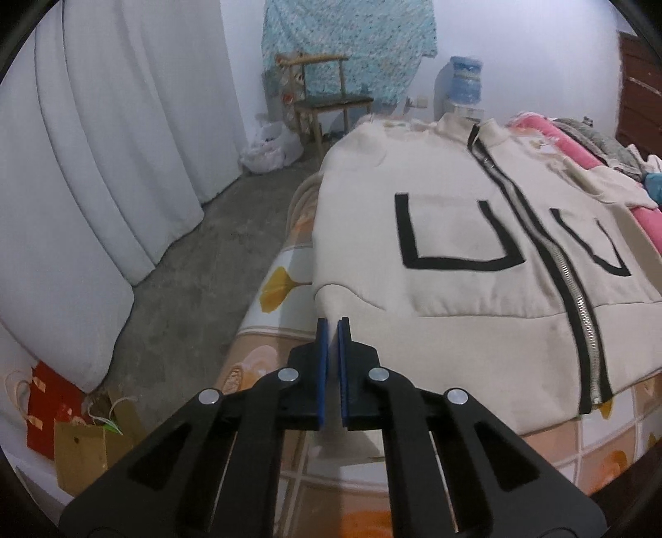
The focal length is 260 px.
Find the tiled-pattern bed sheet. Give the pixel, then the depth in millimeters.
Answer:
(281, 282), 211 millimeters

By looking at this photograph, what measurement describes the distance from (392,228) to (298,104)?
150.5 centimetres

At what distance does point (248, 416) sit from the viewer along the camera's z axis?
2.34 inches

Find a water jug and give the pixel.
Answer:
(466, 79)

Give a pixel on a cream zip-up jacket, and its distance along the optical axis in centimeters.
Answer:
[455,207], 25.3 centimeters

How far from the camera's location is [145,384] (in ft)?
2.040

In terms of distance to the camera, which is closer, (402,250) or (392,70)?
(402,250)

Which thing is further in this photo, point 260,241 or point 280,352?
point 260,241

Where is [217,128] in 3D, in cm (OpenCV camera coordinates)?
(-70.0, -83.0, 127.5)

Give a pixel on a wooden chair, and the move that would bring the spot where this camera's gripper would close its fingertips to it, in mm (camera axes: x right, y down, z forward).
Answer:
(327, 99), offset (-32, -1067, 1228)

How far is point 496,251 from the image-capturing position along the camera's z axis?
199mm

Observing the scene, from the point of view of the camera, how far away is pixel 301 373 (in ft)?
0.275

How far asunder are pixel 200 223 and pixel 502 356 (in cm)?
139.5

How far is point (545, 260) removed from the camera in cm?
18.0

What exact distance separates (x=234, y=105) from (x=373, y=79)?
3.542 ft

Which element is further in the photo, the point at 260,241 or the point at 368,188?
the point at 260,241

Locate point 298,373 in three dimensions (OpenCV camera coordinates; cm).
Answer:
(-1.2, 3.7, 8.1)

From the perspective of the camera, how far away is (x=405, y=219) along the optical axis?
239 mm

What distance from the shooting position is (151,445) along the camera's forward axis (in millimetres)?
42

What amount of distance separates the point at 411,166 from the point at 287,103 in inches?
66.73

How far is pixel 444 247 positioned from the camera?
207mm
